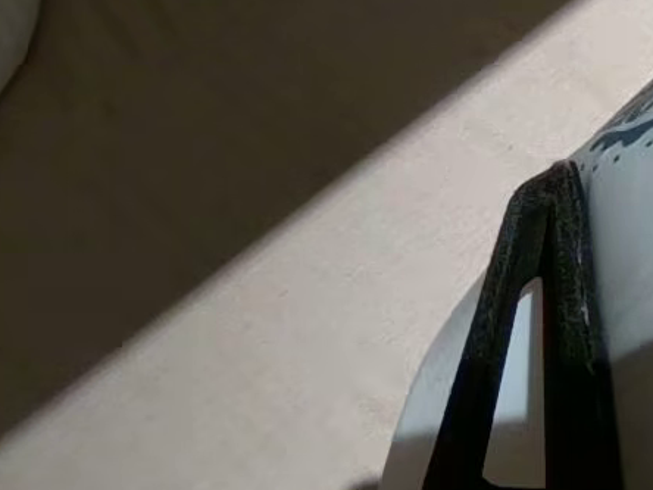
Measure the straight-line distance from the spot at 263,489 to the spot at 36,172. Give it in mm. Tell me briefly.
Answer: Roughly 84 millimeters.
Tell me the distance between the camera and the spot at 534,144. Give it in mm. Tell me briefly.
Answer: Somewhere near 201 millimeters.
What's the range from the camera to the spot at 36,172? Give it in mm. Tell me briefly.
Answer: The spot at 36,172 sits about 217 millimeters away.
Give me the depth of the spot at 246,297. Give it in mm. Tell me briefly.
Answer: The camera is 200 millimeters from the spot at 246,297.
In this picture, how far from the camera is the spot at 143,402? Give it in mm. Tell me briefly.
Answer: 197 millimeters or so.
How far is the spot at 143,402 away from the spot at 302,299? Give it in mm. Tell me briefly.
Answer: 36 millimeters or so.
